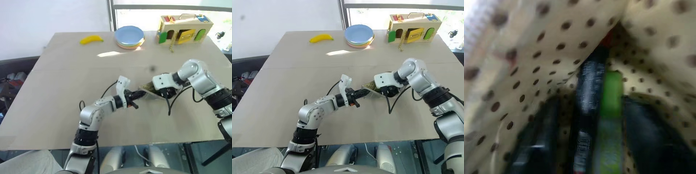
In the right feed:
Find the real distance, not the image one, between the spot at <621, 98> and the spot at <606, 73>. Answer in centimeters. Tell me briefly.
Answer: Measured in 3D, the distance from the spot at <621, 98> to the spot at <606, 73> is 1.9 cm.
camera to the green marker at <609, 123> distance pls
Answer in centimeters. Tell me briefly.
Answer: The distance between the lens and the green marker at <609, 123> is 9.3 cm.
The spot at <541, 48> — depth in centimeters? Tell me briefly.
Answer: The distance between the lens and the spot at <541, 48> is 6.4 cm.
